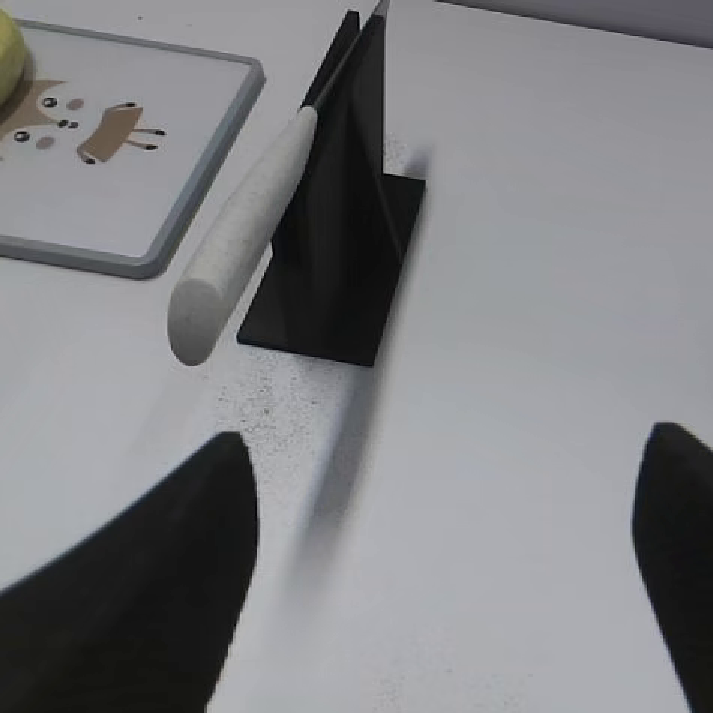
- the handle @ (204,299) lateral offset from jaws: Left 8.0 cm.
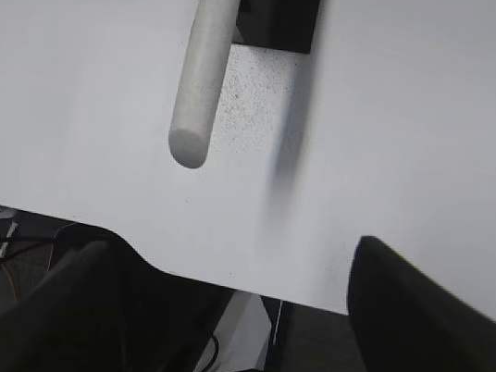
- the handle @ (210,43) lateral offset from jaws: Left 0.8 cm.
